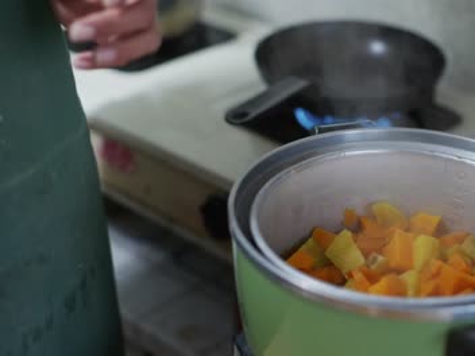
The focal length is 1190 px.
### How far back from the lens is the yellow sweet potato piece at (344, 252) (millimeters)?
870 mm

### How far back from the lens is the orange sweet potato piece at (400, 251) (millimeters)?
855 mm

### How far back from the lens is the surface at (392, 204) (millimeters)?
926 mm

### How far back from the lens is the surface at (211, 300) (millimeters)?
1283 mm

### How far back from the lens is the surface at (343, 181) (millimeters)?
911 mm

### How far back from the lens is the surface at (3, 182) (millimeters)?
881 mm

